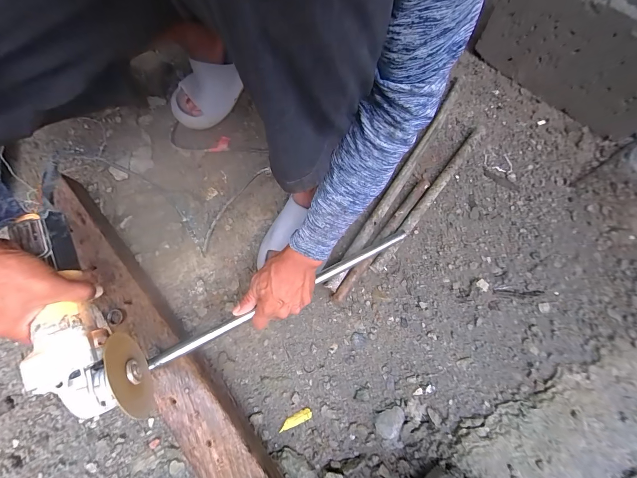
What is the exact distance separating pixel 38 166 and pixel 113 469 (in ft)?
1.928

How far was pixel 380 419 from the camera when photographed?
446mm

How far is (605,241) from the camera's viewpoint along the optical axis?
527 millimetres

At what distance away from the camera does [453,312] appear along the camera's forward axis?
50.6cm

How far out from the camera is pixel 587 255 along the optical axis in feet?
1.715

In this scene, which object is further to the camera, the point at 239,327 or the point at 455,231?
the point at 455,231

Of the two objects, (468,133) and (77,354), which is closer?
(77,354)

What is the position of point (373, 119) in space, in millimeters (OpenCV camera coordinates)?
(58, -124, 292)

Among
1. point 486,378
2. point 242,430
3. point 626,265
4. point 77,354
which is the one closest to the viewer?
point 77,354

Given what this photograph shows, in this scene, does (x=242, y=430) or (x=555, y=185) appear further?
(x=555, y=185)

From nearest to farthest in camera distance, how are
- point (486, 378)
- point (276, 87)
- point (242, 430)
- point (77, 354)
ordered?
point (276, 87)
point (77, 354)
point (242, 430)
point (486, 378)

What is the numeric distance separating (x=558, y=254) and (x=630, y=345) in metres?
0.174

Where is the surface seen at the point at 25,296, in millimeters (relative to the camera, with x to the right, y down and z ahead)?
(-312, 61, 299)

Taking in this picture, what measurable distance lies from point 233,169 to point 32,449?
0.560 metres

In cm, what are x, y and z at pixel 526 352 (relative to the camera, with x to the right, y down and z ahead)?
(35.4, 19.2, 47.8)

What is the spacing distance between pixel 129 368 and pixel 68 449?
10.56 inches

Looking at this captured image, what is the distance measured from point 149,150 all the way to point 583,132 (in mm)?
887

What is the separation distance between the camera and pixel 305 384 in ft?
1.555

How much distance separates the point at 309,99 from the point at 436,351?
0.461 m

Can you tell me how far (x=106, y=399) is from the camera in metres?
0.313

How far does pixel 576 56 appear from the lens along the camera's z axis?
1.634ft

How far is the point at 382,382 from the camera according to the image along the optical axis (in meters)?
0.474

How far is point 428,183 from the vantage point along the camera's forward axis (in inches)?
22.24
